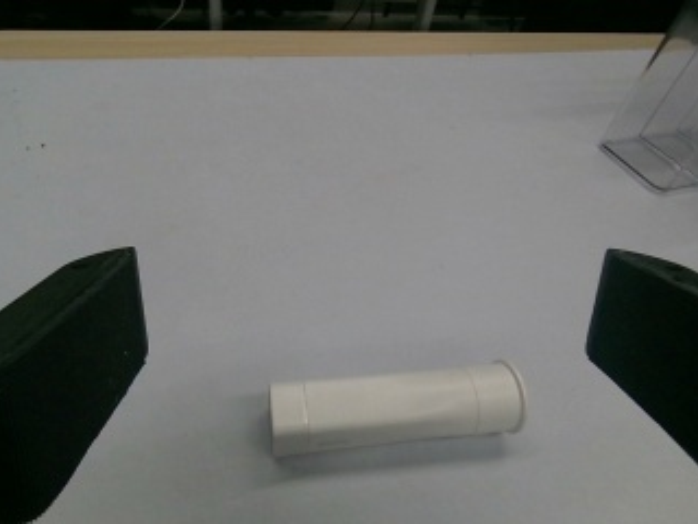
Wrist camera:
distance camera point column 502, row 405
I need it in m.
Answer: 0.168
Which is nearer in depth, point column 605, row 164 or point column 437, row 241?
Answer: point column 437, row 241
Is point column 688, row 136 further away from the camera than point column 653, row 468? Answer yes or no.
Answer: Yes.
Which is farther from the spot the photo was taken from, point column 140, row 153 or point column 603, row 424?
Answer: point column 140, row 153
